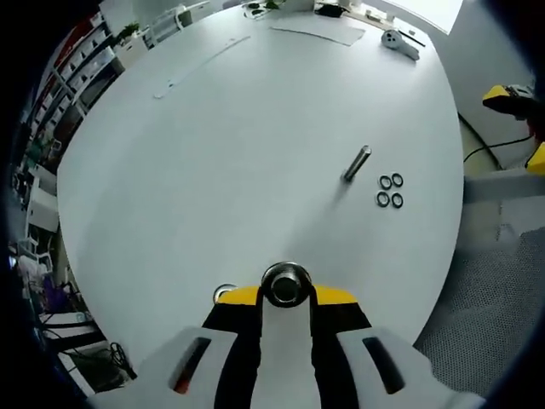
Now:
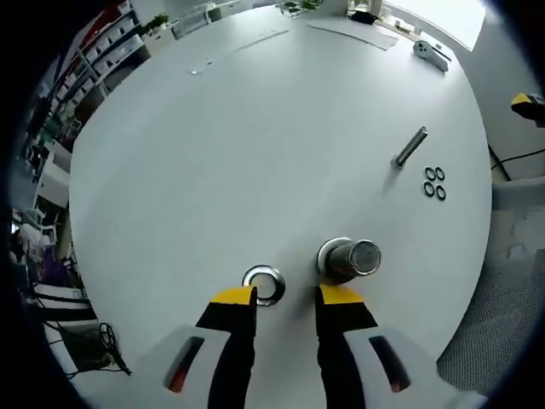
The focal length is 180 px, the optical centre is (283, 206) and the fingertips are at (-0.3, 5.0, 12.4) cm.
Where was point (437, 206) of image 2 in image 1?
[394, 215]
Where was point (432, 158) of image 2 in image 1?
[388, 165]
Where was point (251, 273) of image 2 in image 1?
[219, 290]
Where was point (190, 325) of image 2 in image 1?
[196, 326]
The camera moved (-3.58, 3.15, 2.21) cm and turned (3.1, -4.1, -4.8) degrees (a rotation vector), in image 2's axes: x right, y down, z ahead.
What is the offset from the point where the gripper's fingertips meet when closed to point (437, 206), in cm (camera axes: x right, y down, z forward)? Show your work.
Same point in image 1: (394, 215)
Lens distortion: too large to triangulate
Depth by eye: about 14.9 cm
Right of the camera: about 17.5 cm
Down from the camera: about 0.0 cm
From the fingertips = (right, down, depth) - fingertips = (17.5, 0.0, 14.9) - (-0.3, 5.0, 12.4) = (17.8, -5.0, 2.5) cm
Would the fingertips close on that exact spot? no
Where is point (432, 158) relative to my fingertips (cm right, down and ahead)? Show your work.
Same point in image 1: (388, 165)
Lens distortion: too large to triangulate
Depth by eye: about 16.7 cm
Right of the camera: about 19.3 cm
Down from the camera: about -6.2 cm
From the fingertips = (right, down, depth) - fingertips = (19.3, -6.2, 16.7) - (-0.3, 5.0, 12.4) = (19.6, -11.2, 4.3) cm
Would the fingertips close on that exact spot? no
